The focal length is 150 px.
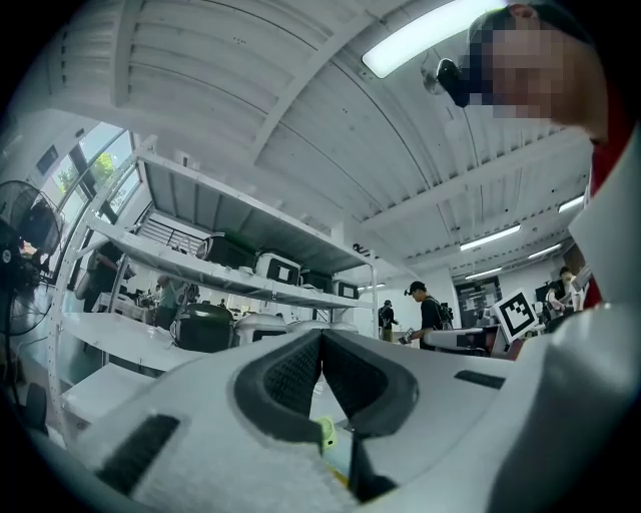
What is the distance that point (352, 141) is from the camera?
1381 millimetres

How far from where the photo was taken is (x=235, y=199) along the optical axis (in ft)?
2.462

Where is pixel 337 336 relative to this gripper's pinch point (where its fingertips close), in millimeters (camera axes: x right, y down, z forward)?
(4, 3, -13)

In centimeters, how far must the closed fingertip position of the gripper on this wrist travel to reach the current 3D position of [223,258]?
77.2

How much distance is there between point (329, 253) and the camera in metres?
1.348

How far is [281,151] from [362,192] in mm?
1195

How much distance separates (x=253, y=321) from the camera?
80.1cm

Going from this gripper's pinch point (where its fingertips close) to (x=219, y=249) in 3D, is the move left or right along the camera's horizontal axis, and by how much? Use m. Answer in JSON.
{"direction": "left", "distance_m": 0.521}

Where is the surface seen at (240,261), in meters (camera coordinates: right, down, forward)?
(-0.444, 0.033, 0.785)

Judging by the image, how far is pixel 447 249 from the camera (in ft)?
9.921

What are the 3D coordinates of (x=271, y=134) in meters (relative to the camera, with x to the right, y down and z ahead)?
(-0.522, -1.297, 1.331)

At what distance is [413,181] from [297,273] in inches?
74.90

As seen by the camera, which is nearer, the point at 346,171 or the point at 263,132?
the point at 263,132

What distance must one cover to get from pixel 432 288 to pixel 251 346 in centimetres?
538.0

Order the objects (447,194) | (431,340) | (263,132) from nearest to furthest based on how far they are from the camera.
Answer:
(431,340)
(263,132)
(447,194)

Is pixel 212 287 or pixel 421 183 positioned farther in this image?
pixel 421 183

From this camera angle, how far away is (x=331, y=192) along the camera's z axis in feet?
6.829

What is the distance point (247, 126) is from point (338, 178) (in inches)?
48.47

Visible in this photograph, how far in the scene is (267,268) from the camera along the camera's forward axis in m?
0.898

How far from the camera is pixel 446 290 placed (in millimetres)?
3738

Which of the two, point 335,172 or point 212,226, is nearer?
point 212,226

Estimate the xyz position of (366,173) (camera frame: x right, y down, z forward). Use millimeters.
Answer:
(577, -1030, 1735)

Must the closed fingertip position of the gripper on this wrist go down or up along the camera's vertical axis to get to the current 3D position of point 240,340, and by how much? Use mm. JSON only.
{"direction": "down", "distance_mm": 425}

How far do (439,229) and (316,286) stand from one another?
113.99 inches

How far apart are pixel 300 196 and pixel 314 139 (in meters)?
0.730

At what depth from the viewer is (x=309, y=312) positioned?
12.829 ft

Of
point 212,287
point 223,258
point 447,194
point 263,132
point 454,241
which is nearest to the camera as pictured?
point 223,258
